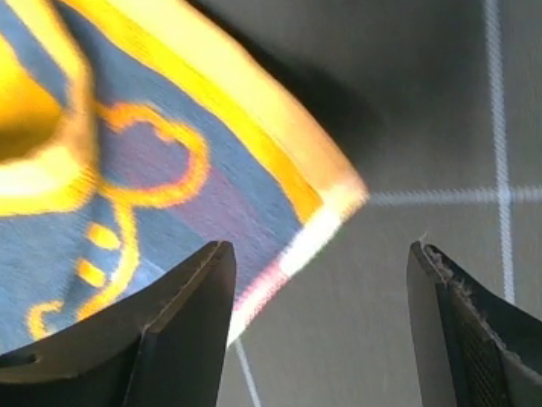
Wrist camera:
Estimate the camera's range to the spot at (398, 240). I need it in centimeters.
19.2 cm
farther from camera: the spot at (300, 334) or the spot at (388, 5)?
the spot at (300, 334)
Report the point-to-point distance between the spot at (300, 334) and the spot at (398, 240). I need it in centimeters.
5.9 cm
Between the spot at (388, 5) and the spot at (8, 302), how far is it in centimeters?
17.7 cm
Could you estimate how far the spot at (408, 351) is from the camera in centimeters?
21.2 cm
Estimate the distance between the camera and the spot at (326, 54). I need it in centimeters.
17.1 cm
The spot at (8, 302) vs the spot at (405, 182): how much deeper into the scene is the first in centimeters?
5.4 cm
